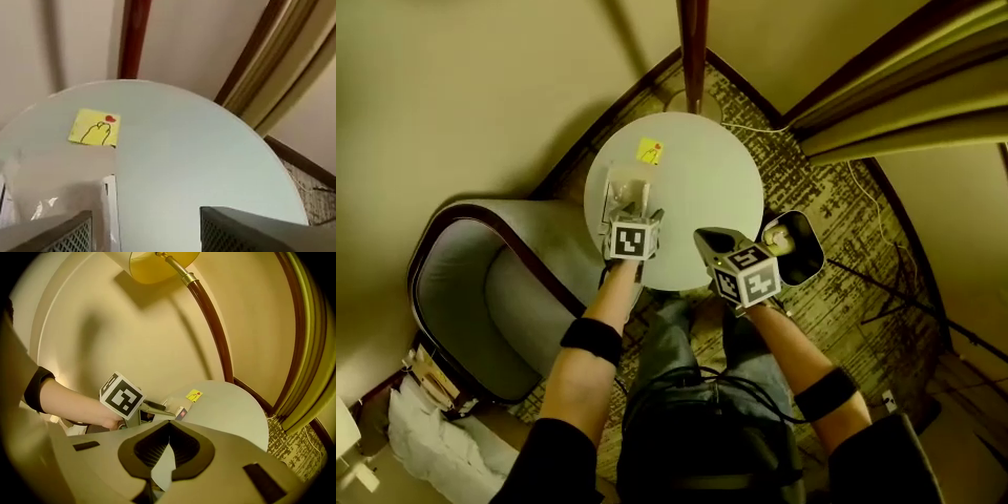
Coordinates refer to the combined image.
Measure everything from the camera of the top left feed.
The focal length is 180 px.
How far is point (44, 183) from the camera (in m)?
0.180
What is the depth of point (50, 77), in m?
0.622
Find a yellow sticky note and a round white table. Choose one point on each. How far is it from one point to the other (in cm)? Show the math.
Yellow sticky note: pixel (94, 129), depth ≈ 25.5 cm
Round white table: pixel (186, 165), depth ≈ 25.4 cm
Difference in the image plane ≈ 14.3 cm
Depth difference = 25.5 - 25.4 = 0.1 cm
Total distance = sqrt(difference in the image plane^2 + depth difference^2) = sqrt(14.3^2 + 0.1^2) = 14.3 cm
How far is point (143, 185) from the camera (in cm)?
21.8
